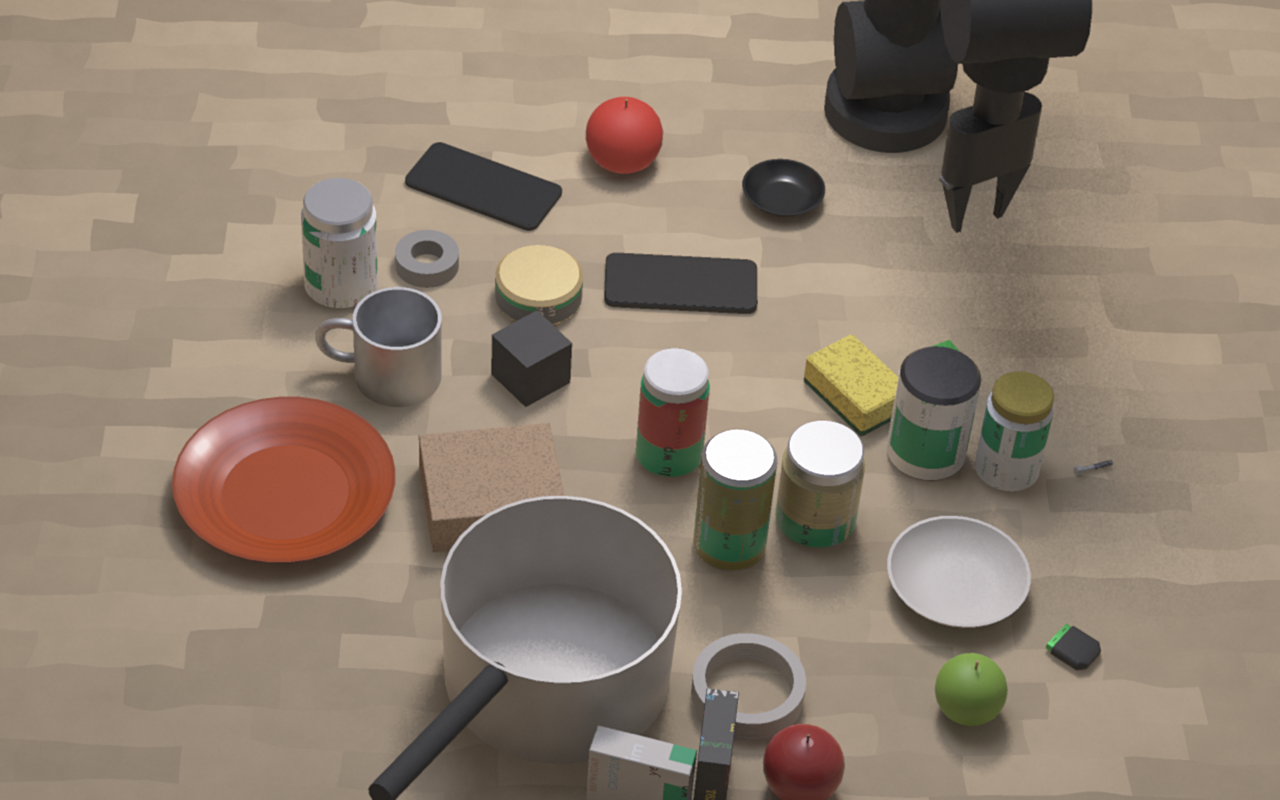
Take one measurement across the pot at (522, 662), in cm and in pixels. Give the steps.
Real size ≈ 19.7 cm
Endpoints: (443, 636), (660, 709)
Apparent size = √((660 - 443)² + (709 - 636)²) = 229 px
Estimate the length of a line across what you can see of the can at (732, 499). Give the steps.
Real size ≈ 6.5 cm
Endpoints: (697, 495), (771, 505)
Apparent size = √((771 - 697)² + (505 - 495)²) = 75 px
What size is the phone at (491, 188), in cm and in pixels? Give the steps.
Real size ≈ 15.1 cm
Endpoints: (417, 162), (550, 210)
Apparent size = √((550 - 417)² + (210 - 162)²) = 141 px
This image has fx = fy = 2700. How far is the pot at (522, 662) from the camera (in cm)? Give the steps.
Depth = focal length × real size / apparent size = 2700 × 19.7 / 229 = 232.3 cm
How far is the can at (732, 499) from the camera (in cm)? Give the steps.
Depth = focal length × real size / apparent size = 2700 × 6.5 / 75 = 234.0 cm
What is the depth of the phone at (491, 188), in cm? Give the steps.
Depth = focal length × real size / apparent size = 2700 × 15.1 / 141 = 289.1 cm
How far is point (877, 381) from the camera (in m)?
2.533
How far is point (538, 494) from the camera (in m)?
2.402
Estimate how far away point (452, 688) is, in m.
2.272
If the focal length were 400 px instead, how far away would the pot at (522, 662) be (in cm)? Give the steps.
Depth = focal length × real size / apparent size = 400 × 19.7 / 229 = 34.4 cm
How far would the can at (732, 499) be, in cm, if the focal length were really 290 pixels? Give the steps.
Depth = focal length × real size / apparent size = 290 × 6.5 / 75 = 25.1 cm
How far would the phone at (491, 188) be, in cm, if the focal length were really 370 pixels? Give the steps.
Depth = focal length × real size / apparent size = 370 × 15.1 / 141 = 39.6 cm
